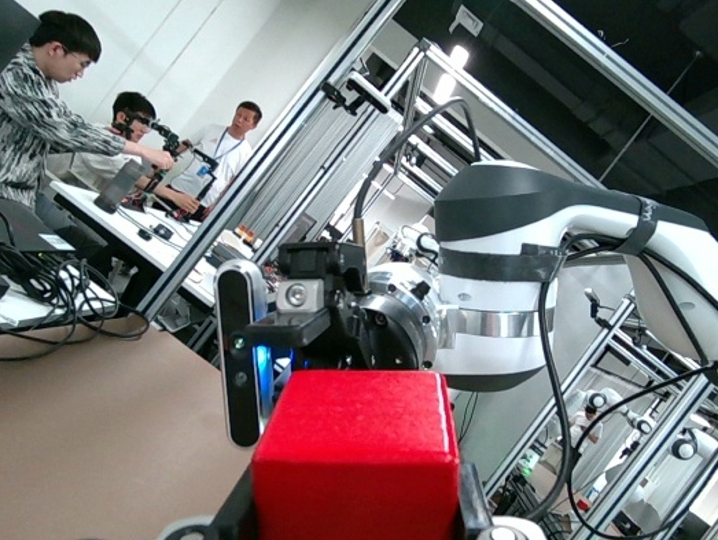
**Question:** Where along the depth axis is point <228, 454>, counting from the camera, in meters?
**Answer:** 0.984 m

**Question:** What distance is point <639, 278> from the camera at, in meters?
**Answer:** 0.467 m

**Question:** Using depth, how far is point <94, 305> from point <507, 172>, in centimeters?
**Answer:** 99.8 cm

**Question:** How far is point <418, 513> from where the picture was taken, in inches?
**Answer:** 5.1 in

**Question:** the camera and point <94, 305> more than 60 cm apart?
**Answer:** Yes

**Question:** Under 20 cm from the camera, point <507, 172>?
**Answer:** No

